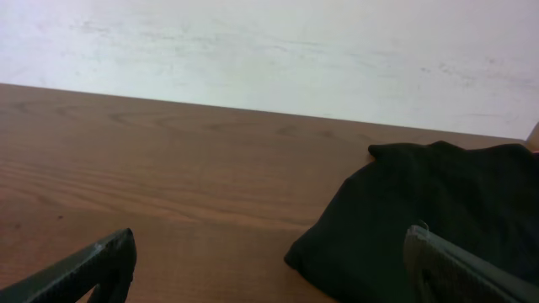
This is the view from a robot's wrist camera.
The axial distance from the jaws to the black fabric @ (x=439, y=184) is 281 millimeters.
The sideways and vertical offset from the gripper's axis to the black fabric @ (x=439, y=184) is 258 millimeters right and 146 millimeters down.
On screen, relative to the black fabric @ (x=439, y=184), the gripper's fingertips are lower.
